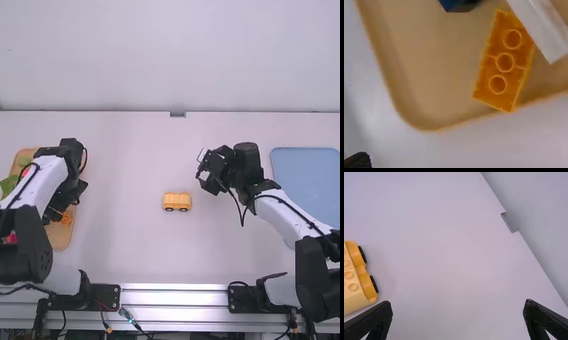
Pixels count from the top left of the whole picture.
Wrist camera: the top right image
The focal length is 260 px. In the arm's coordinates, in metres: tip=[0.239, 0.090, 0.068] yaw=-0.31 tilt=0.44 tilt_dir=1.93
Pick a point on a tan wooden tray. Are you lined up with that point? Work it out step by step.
Tan wooden tray: at (403, 103)
Going straight down, the gripper lands at: (532, 105)
Offset right in the image ≈ -0.112 m
Offset up in the image ≈ -0.005 m
Image right, in the arm's axes = (cos(yaw), sin(yaw)) = (cos(-0.31), sin(-0.31)) = (0.952, -0.305)
Image up, in the arm's axes = (-sin(yaw), cos(yaw)) = (0.305, 0.952)
Move = offset right · image right + offset up · image up = -0.112 · (0.952, -0.305) + (-0.005) · (0.305, 0.952) = (-0.108, 0.029) m
Goal = tip + move = (0.239, 0.090) + (-0.108, 0.029) = (0.131, 0.119) m
Length of the move = √((-0.108)² + 0.029²) = 0.112 m
Lined up (within 0.02 m)? 0.112 ≥ 0.02, so no
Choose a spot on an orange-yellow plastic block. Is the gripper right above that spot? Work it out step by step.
Orange-yellow plastic block: at (505, 59)
Going straight down, the gripper lands at: (532, 105)
Offset right in the image ≈ -0.017 m
Offset up in the image ≈ 0.033 m
Image right, in the arm's axes = (cos(yaw), sin(yaw)) = (cos(-0.31), sin(-0.31)) = (0.952, -0.305)
Image up, in the arm's axes = (-sin(yaw), cos(yaw)) = (0.305, 0.952)
Move = offset right · image right + offset up · image up = -0.017 · (0.952, -0.305) + 0.033 · (0.305, 0.952) = (-0.006, 0.037) m
Goal = tip + move = (0.239, 0.090) + (-0.006, 0.037) = (0.233, 0.127) m
Length of the move = √((-0.006)² + 0.037²) = 0.037 m
Lined up (within 0.02 m)? 0.037 ≥ 0.02, so no
